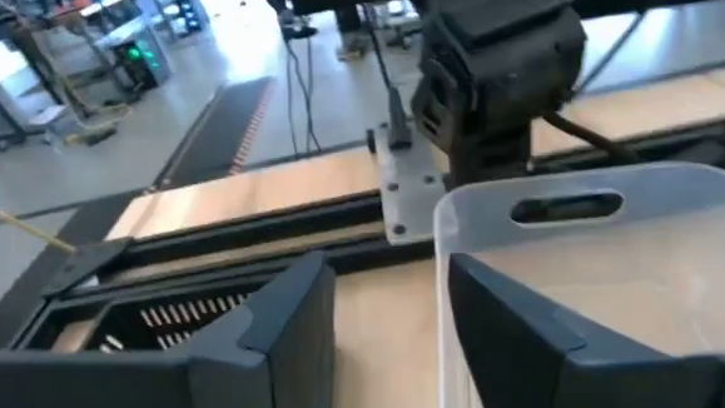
- need distance pixel x=129, y=33 to pixel x=92, y=39
Give it in cm. Number only.
= 28.9
- Camera-to-pixel x=92, y=39 range (cm)? Number only.
= 323.2
- Could you estimate how far pixel x=229, y=317 is from the camera (cm)? Number only.
= 7.0
- How far does pixel x=639, y=258 sit from pixel x=541, y=339 (cm)? Number only.
= 22.3
